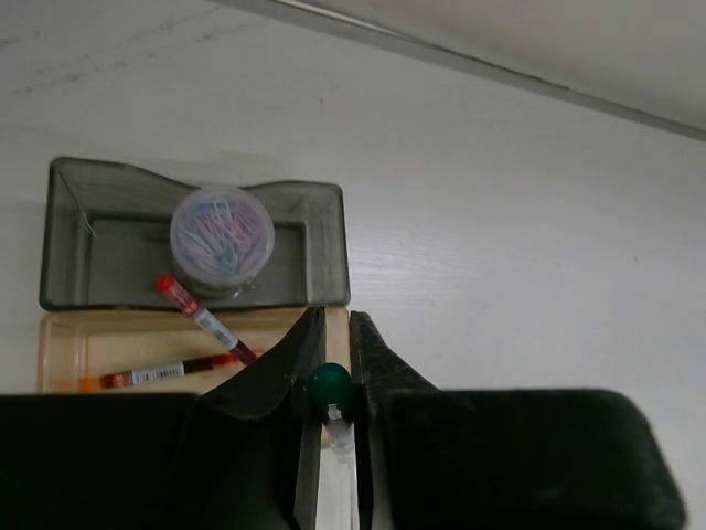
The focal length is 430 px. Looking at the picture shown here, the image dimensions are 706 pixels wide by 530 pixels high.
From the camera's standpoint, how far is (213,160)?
310 millimetres

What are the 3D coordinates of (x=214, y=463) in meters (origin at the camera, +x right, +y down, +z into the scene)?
(-0.016, 0.021, 0.048)

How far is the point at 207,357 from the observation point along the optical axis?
283 mm

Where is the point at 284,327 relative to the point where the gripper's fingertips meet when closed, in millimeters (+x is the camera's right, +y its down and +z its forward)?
(-46, 24, 160)

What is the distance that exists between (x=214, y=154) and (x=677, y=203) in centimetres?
55.5

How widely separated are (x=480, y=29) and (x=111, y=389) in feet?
1.402

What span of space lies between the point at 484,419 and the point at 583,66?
1.737ft

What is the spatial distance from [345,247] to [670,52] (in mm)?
413

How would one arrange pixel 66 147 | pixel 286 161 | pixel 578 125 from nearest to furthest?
pixel 66 147, pixel 286 161, pixel 578 125

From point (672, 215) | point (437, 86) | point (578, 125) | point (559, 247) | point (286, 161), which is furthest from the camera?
point (672, 215)

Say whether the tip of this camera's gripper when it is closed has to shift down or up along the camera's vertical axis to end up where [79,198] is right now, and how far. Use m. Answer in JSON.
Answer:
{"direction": "up", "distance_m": 0.058}

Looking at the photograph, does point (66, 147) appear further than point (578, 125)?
No

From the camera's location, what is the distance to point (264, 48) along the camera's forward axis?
33.8cm

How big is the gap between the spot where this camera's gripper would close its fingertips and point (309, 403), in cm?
5.1

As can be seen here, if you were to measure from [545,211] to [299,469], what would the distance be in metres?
0.419

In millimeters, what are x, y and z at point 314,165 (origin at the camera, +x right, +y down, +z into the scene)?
(-33, -84, 342)

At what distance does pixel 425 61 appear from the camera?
0.403m

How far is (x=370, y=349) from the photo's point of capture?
10.4 cm

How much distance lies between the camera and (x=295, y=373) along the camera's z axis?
0.090 meters

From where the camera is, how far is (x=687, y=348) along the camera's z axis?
50.4 cm

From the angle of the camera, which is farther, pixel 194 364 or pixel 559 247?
pixel 559 247

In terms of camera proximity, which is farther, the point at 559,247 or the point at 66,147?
the point at 559,247

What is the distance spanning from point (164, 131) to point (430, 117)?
0.749 feet

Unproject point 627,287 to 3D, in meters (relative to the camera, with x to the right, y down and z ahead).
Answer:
(0.300, 0.018, 0.474)

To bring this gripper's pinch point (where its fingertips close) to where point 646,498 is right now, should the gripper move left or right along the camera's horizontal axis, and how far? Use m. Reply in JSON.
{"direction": "right", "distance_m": 0.026}

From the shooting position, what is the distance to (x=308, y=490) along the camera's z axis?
103 mm

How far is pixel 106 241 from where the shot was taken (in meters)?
0.273
